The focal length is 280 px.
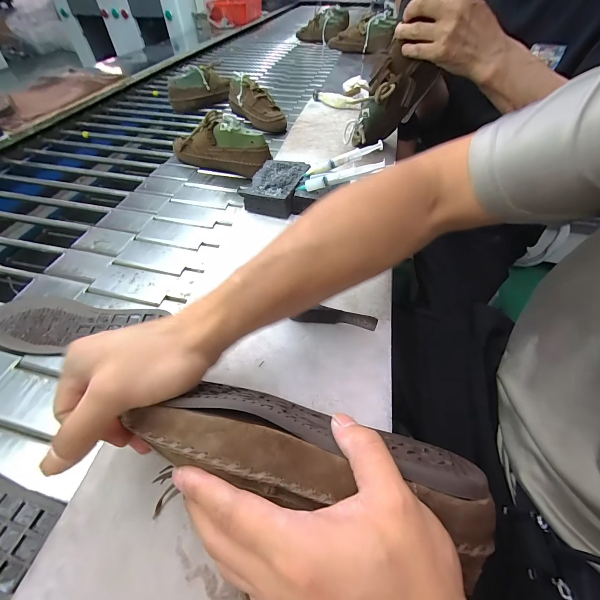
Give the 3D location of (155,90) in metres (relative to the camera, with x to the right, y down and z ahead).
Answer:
(-0.556, -0.809, 1.091)

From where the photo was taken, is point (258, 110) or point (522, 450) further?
point (258, 110)

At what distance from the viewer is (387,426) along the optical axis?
269 mm

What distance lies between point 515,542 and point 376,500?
0.258 metres

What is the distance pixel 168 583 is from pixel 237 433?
0.126m

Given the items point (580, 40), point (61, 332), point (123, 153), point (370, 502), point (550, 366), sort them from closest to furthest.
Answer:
1. point (370, 502)
2. point (550, 366)
3. point (61, 332)
4. point (580, 40)
5. point (123, 153)

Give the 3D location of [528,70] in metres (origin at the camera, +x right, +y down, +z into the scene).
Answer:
(0.337, -0.337, 0.417)

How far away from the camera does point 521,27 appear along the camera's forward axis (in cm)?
51.6

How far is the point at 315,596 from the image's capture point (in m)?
0.127

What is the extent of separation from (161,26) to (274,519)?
8.090 ft

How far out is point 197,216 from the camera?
563mm

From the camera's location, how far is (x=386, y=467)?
15.8cm

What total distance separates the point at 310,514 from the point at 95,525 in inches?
7.37

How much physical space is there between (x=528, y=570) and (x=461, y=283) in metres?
0.788

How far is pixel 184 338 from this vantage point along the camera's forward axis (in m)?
0.194

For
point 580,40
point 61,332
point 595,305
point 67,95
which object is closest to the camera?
point 595,305

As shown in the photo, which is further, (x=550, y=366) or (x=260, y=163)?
(x=260, y=163)

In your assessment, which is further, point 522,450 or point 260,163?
point 260,163

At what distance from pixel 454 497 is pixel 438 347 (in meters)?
0.325

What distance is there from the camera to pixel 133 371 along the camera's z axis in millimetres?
172

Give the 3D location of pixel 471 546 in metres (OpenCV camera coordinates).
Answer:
(0.099, 0.142, 0.163)

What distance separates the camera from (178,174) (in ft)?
2.196

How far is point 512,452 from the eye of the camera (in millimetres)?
313
